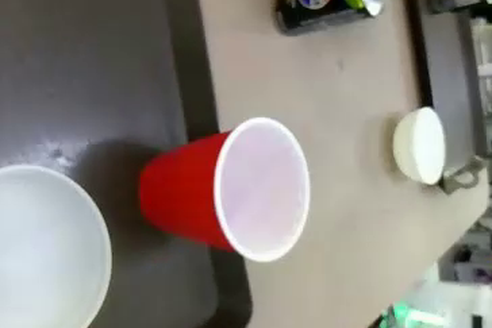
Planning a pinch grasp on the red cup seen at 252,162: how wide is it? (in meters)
roughly 0.118 m

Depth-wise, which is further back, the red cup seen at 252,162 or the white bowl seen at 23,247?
My answer is the red cup.

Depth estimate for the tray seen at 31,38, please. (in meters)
The camera is 0.304 m from the tray seen at 31,38.

